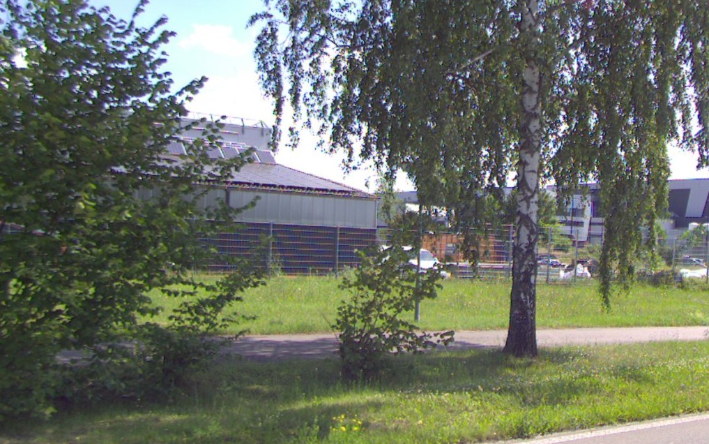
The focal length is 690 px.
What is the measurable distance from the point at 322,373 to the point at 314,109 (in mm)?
4818

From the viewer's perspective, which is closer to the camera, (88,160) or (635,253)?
(88,160)

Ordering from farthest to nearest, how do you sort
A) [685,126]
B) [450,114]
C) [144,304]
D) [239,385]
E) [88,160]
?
[685,126] > [450,114] > [239,385] > [88,160] > [144,304]

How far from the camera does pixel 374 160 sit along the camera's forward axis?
11340 mm

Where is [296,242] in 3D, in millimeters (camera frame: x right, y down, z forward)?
(-2360, 843, 28753)

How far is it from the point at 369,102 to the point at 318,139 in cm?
166

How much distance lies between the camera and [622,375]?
779 cm

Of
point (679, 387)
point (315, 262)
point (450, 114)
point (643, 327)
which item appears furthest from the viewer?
point (315, 262)

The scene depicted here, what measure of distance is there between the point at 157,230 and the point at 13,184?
1210 mm

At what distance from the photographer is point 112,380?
6.79m

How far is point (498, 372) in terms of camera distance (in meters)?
9.09

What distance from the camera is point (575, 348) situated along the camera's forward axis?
407 inches

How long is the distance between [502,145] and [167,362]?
6.31 m

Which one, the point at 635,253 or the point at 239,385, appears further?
the point at 635,253

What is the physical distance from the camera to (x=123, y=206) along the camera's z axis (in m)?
6.42

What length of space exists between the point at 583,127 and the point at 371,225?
19.2 metres

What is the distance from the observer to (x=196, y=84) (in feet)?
22.4

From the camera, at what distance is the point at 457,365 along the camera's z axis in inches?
361

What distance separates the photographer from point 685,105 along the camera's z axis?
1211 cm

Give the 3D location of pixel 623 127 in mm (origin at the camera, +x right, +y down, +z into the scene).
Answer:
(4660, -1571, 11704)

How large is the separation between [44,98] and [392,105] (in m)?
5.56

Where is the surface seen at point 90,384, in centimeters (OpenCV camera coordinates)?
(-268, 159, 711)

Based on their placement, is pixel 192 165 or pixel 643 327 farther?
pixel 643 327
